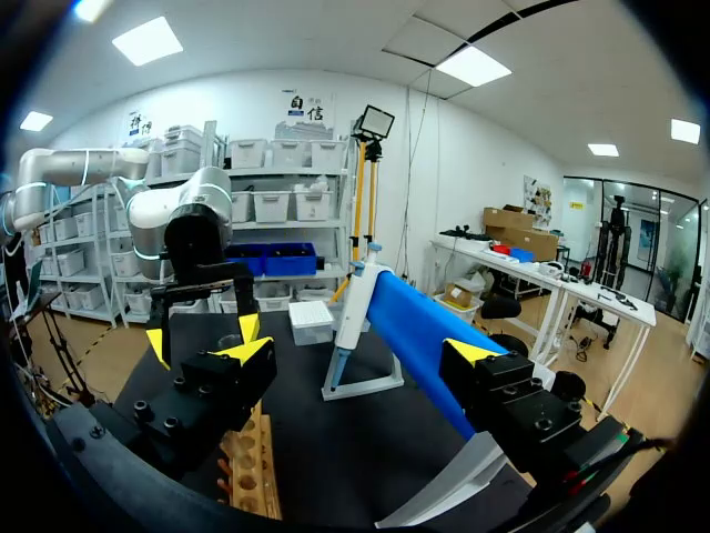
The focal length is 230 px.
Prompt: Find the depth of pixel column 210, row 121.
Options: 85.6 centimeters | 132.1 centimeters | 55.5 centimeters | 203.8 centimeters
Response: 132.1 centimeters

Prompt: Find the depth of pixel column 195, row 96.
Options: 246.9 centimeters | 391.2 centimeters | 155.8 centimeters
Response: 155.8 centimeters

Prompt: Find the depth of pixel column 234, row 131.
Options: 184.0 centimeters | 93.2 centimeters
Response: 184.0 centimeters

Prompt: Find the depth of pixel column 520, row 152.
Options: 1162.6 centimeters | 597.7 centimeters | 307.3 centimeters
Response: 307.3 centimeters

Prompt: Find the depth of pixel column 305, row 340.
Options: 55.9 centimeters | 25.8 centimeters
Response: 55.9 centimeters

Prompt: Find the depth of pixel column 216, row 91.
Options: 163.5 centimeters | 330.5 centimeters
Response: 163.5 centimeters

